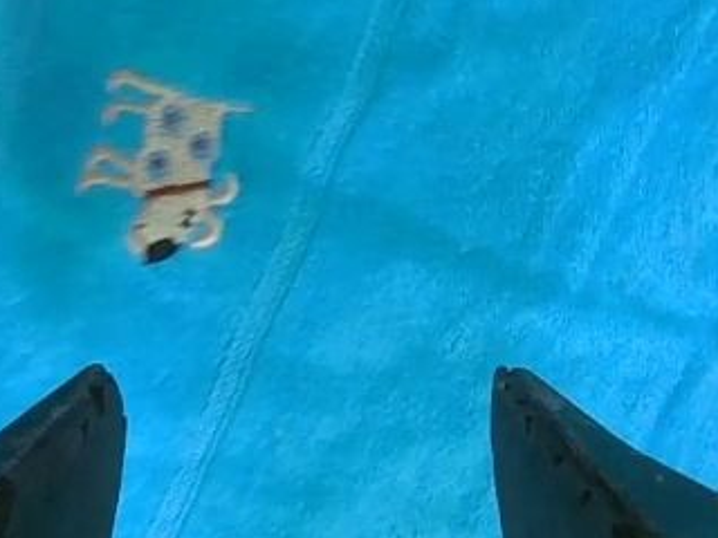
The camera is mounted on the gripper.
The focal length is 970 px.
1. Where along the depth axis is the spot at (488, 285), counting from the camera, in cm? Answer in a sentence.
The distance from the camera to the spot at (488, 285) is 25.9 cm.
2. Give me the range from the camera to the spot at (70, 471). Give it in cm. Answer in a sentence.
The distance between the lens and the spot at (70, 471) is 11.3 cm.
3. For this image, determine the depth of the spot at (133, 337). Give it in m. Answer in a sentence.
The z-distance from the camera to the spot at (133, 337) is 0.216 m.
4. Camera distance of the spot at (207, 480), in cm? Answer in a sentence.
Looking through the camera, the spot at (207, 480) is about 24.0 cm away.
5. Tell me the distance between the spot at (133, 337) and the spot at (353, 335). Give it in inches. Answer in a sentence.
Going straight from the spot at (133, 337) to the spot at (353, 335) covers 2.2 in.
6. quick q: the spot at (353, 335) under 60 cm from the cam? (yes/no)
yes
